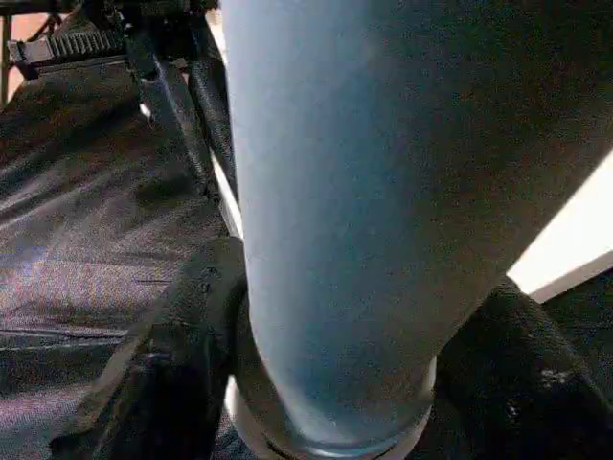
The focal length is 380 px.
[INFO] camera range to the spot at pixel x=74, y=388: 7 inches
